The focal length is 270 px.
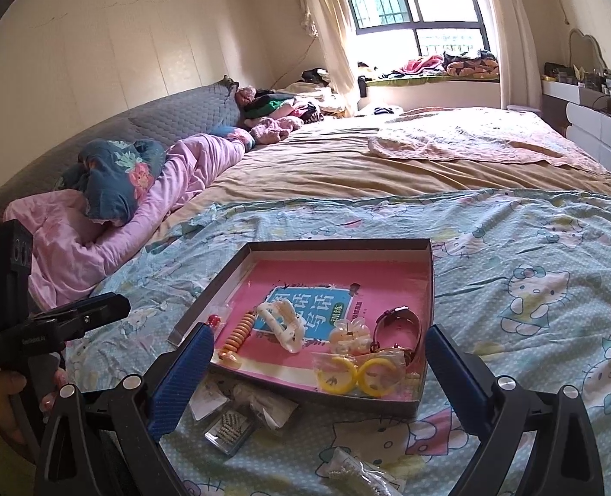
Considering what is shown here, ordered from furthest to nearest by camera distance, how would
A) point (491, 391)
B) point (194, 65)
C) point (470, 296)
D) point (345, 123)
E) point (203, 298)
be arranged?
point (194, 65) > point (345, 123) > point (203, 298) > point (470, 296) > point (491, 391)

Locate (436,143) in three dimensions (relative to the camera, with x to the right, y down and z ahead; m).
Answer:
(0.415, -0.340, 0.728)

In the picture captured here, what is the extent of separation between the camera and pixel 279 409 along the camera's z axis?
209 millimetres

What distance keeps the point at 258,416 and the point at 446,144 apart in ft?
2.87

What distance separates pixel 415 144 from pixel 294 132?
1.06 meters

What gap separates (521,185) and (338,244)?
17.40 inches

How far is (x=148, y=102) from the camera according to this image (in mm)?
1466

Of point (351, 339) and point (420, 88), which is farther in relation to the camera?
point (420, 88)

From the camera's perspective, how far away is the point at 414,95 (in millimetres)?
2234

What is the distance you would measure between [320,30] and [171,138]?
5.881 feet

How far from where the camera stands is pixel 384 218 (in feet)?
1.52

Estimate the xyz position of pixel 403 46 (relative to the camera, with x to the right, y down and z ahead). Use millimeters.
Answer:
(1127, -2430, 2338)

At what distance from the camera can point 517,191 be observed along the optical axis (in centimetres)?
40.5

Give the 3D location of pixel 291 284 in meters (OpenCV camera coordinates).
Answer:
(-0.020, 0.054, 0.385)

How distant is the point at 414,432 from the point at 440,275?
20.6 cm

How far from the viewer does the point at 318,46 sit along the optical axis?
219.2cm

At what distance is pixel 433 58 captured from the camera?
2112 millimetres

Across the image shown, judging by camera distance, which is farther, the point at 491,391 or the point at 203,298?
the point at 203,298

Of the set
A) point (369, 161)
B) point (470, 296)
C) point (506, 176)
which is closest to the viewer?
point (470, 296)

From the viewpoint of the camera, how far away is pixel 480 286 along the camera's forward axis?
0.27 m

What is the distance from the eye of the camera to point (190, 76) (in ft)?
5.80

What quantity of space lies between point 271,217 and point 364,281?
333 millimetres
